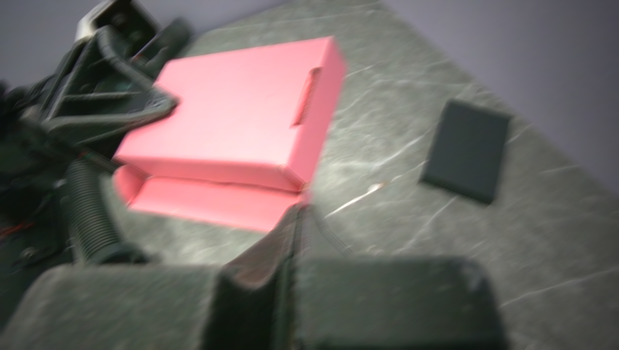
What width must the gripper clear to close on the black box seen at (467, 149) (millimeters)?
The real-world width of the black box seen at (467, 149) is close to 101 millimetres.

